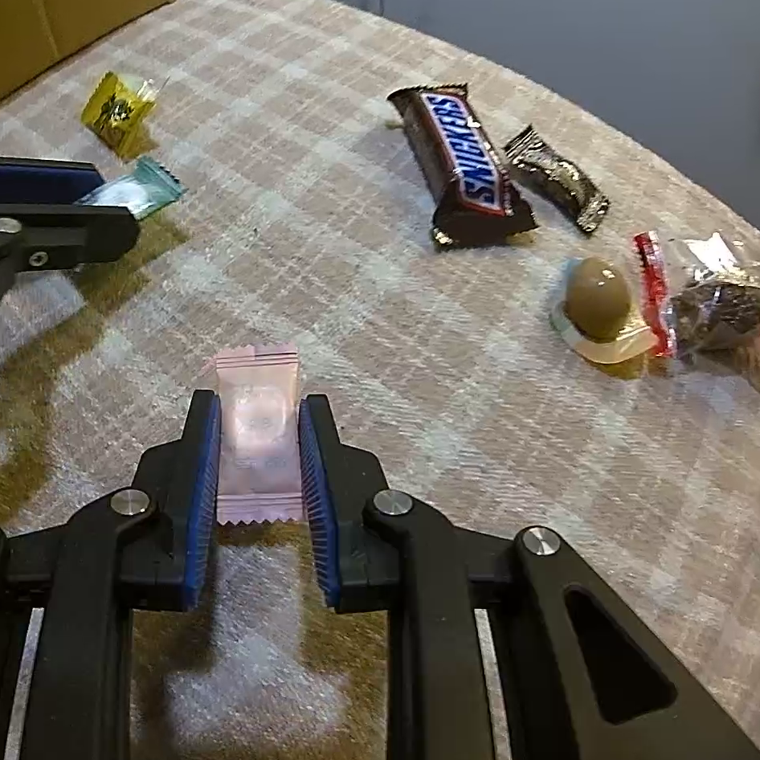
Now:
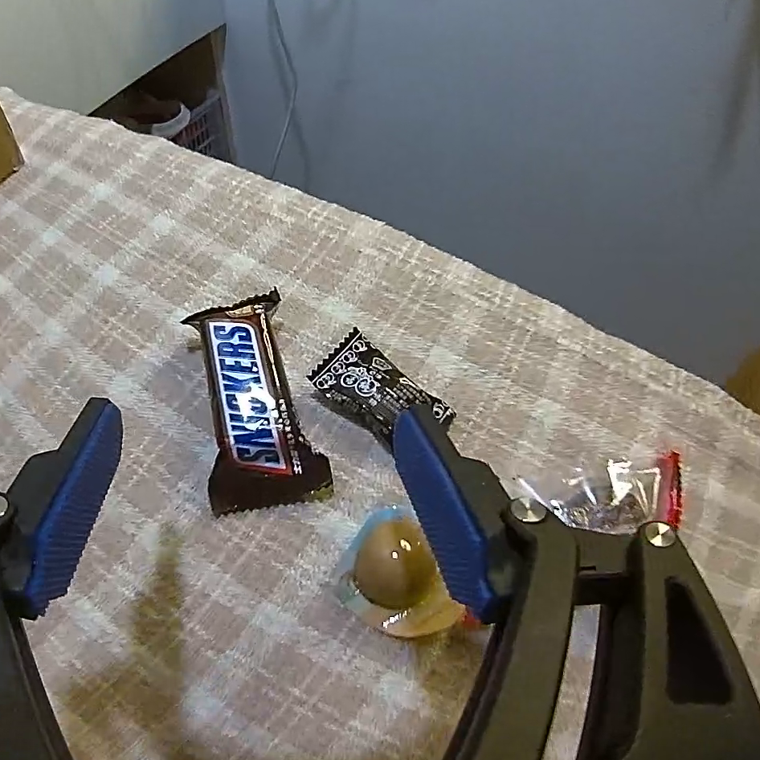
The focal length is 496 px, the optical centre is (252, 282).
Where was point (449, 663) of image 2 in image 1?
[646, 402]
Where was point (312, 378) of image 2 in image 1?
[506, 150]
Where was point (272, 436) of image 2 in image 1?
[492, 176]
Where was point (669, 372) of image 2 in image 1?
[747, 226]
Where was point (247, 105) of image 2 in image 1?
hidden
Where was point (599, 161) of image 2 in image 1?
[656, 116]
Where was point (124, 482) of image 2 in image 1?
[343, 221]
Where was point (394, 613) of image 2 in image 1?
[600, 344]
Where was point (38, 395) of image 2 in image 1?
[234, 153]
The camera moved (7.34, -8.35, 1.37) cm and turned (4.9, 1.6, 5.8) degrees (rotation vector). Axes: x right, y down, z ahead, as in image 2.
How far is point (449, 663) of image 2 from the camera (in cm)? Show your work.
Same point in image 1: (646, 402)
Lens distortion: too large to triangulate
Estimated depth ≈ 11.4 cm
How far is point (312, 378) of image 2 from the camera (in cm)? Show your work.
Same point in image 1: (506, 150)
Lens distortion: too large to triangulate
Estimated depth ≈ 17.6 cm
